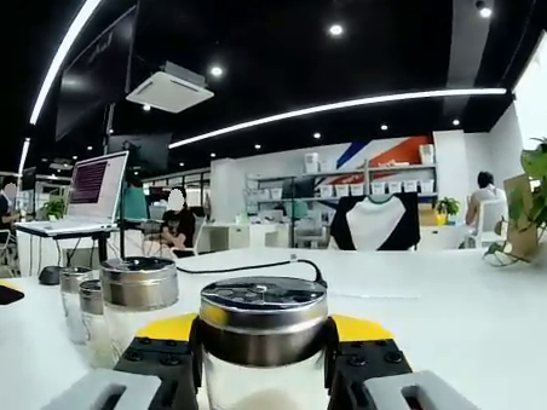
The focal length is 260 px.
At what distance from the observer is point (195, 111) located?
449.9 centimetres

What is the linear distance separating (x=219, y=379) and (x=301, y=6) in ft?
9.66

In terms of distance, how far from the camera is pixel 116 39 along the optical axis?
22.72 inches

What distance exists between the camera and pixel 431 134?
173.26 inches

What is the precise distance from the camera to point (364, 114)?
4673 millimetres

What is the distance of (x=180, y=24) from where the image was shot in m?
2.26

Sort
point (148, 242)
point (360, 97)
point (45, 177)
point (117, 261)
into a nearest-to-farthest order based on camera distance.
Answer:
point (117, 261) → point (148, 242) → point (360, 97) → point (45, 177)

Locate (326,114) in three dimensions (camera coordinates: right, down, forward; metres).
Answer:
(1.076, -1.835, 4.882)

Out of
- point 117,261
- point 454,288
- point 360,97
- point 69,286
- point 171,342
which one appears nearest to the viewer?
point 171,342

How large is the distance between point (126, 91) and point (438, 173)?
5.00 m

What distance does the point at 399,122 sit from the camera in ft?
15.51

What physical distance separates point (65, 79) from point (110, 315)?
1204mm

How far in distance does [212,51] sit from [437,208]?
11.214 feet

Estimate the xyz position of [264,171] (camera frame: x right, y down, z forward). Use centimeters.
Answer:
(-21.4, -80.5, 603.7)

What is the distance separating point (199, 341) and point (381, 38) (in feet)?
11.09

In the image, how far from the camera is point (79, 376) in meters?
0.14

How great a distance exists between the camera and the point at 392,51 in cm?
261.2

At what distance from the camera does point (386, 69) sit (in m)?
3.05

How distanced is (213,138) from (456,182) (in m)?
5.20

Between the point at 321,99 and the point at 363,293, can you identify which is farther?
the point at 321,99

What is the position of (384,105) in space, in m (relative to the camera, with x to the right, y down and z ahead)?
(2.107, -1.865, 4.257)

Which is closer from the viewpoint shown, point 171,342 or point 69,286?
point 171,342

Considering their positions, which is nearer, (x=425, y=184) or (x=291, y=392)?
(x=291, y=392)
